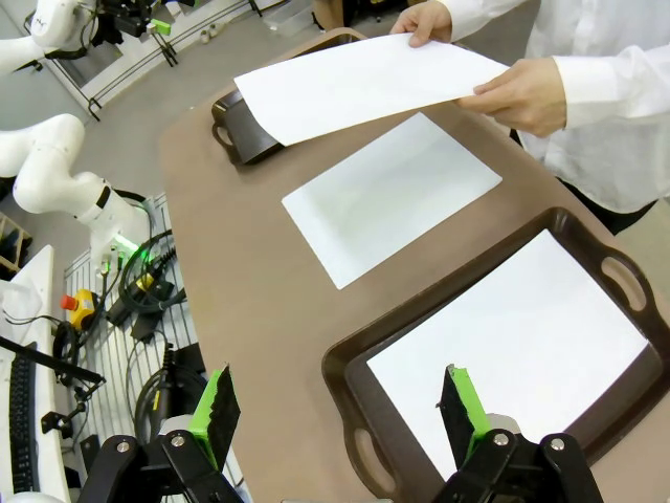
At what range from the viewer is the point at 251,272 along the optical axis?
1.911 ft

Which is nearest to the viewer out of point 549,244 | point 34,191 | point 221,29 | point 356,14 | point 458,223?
point 549,244

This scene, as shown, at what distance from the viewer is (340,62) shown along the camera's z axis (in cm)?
45.3

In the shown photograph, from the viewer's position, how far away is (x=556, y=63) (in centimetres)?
30.4

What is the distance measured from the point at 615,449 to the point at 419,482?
0.236 metres

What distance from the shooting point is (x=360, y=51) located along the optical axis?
0.466 m

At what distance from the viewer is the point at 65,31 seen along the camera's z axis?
45.5 centimetres

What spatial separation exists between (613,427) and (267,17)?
3.959 metres

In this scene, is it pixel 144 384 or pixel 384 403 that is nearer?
pixel 384 403

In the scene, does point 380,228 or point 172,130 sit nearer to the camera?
point 380,228

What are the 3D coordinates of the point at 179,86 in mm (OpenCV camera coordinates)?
(-1492, -1663, 3090)

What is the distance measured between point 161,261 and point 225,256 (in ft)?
1.065

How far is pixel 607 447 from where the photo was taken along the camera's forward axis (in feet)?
0.972

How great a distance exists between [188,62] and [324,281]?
3831 mm

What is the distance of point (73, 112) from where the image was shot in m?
3.456

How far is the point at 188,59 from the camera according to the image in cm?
340.4

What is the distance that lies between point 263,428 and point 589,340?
16.67 inches

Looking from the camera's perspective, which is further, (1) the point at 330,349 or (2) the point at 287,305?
(2) the point at 287,305

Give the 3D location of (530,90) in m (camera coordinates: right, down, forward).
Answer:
(0.191, -0.171, 0.315)

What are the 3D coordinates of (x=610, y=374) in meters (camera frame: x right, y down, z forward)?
(0.319, 0.131, 0.346)

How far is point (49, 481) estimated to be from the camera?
0.584 meters

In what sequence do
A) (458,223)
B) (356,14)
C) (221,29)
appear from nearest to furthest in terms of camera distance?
(458,223), (356,14), (221,29)

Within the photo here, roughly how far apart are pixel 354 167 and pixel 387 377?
13.96 inches
